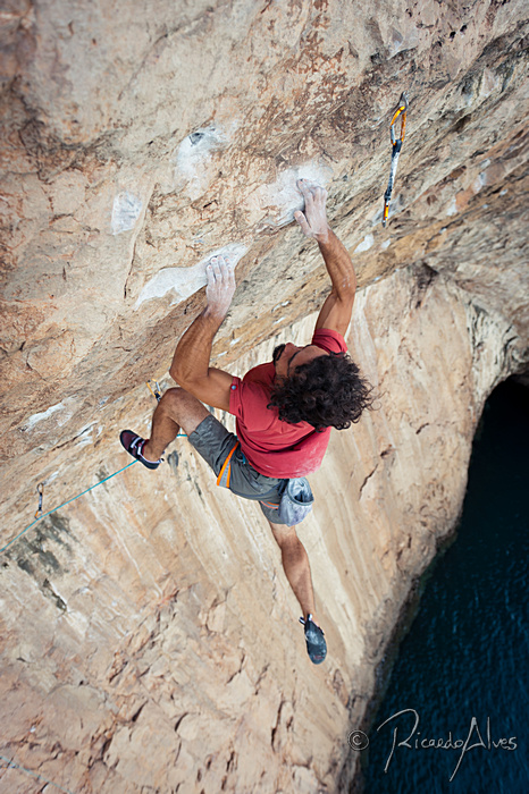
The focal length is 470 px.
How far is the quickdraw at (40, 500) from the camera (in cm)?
240.8
